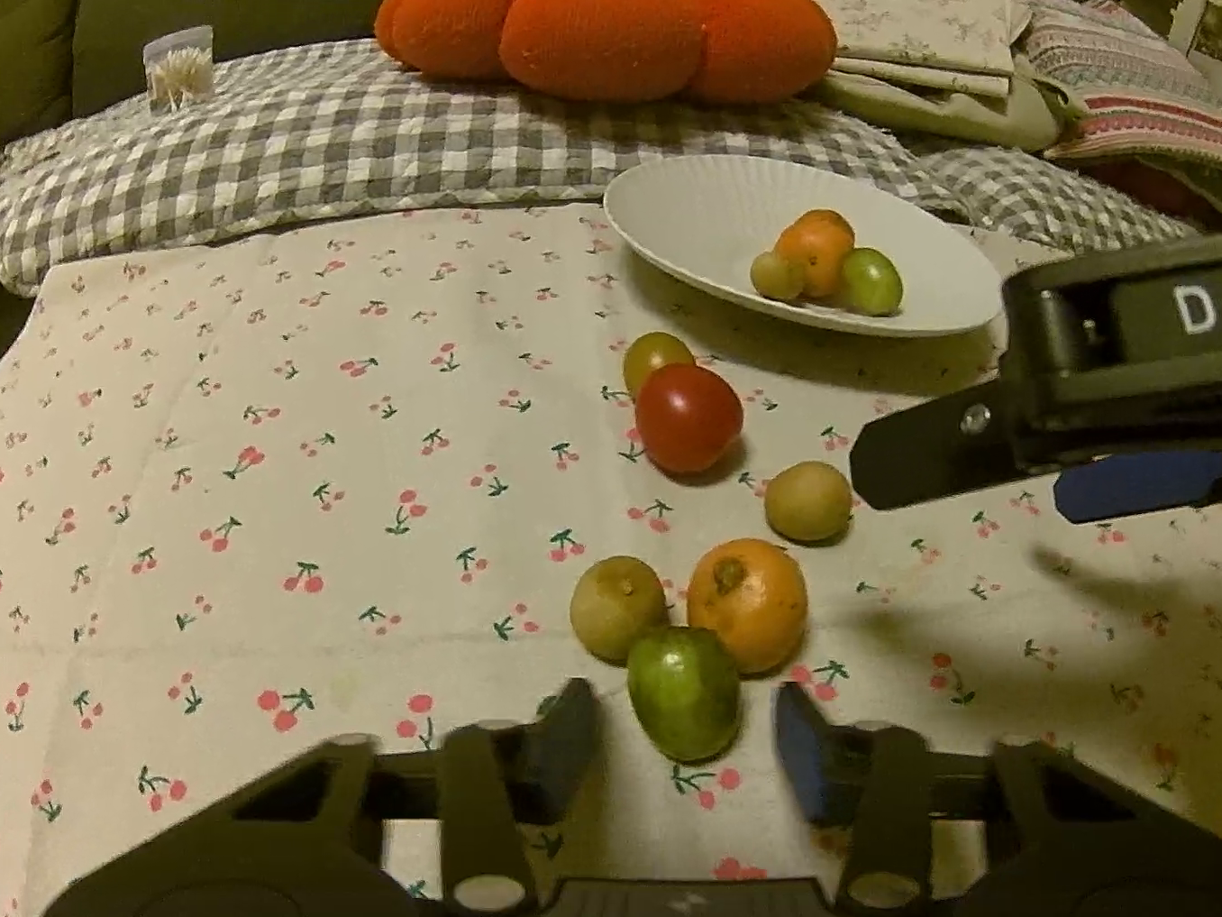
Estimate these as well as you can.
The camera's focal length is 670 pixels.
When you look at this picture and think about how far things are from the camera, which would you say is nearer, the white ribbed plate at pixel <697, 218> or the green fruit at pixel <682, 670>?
the green fruit
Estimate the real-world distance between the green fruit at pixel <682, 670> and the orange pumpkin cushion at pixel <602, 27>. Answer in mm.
378 mm
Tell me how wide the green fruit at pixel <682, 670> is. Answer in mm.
25 mm
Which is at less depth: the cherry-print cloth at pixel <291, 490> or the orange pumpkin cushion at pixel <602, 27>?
the cherry-print cloth
